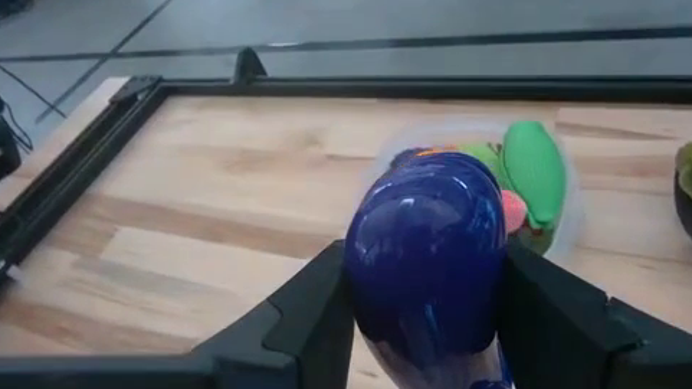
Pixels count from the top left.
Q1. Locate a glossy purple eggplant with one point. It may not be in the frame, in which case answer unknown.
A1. x=429, y=278

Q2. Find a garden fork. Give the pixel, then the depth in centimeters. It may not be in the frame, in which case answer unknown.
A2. unknown

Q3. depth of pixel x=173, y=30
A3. Approximately 318.2 cm.

